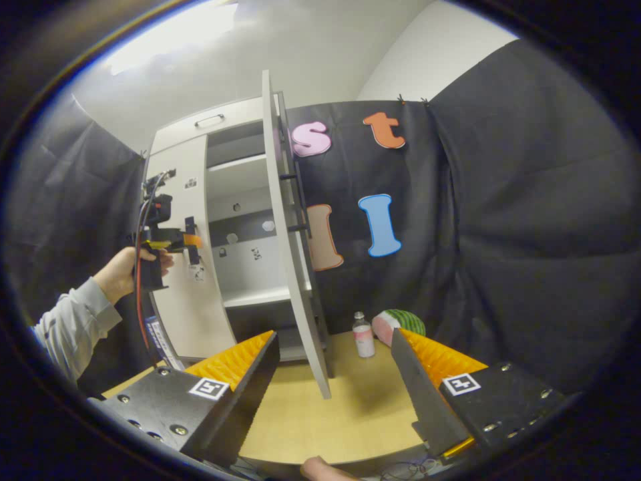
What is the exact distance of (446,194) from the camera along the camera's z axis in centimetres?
88.5

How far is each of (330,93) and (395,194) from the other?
202.0 centimetres

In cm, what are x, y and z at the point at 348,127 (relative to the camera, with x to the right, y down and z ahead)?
(13.1, -65.1, 94.8)

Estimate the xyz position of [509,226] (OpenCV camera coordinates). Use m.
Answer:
(0.736, -0.071, 0.595)

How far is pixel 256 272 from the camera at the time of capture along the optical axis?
0.842 metres

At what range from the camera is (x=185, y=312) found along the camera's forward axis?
53.1 cm

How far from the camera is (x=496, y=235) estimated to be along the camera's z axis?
2.223 feet

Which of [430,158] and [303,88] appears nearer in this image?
[430,158]

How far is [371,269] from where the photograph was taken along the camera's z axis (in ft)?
3.157

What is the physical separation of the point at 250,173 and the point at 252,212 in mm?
232

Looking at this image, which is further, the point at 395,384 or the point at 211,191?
the point at 211,191

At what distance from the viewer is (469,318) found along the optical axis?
3.149 feet

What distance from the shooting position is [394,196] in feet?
3.065

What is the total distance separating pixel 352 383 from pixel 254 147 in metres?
1.011

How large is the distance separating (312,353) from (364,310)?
2.466ft

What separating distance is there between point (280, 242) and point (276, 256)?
1.847ft

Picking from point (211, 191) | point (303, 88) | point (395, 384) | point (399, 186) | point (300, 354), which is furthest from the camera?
point (303, 88)

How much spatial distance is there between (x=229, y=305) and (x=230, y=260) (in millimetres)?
332

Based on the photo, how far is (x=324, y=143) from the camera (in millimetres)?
949

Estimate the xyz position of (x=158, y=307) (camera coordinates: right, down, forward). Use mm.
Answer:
(-527, 237, 513)

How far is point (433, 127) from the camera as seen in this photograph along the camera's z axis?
86.7cm

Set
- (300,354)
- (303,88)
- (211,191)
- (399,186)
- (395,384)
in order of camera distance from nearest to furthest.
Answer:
(395,384) → (300,354) → (211,191) → (399,186) → (303,88)

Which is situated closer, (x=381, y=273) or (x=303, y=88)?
(x=381, y=273)
